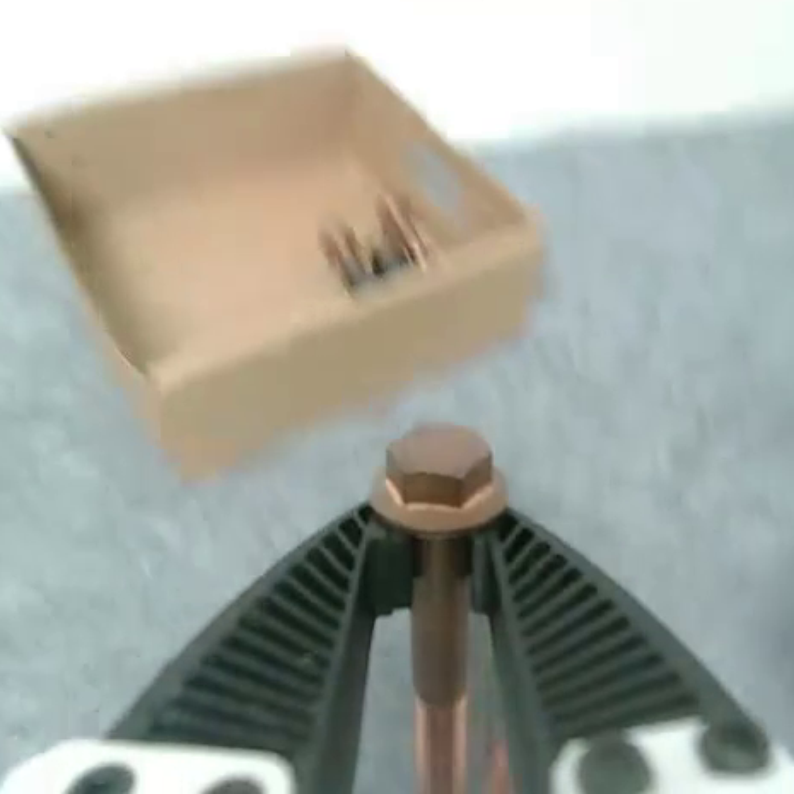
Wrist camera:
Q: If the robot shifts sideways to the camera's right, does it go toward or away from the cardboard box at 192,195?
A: away from
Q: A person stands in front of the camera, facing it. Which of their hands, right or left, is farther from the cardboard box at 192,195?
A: left
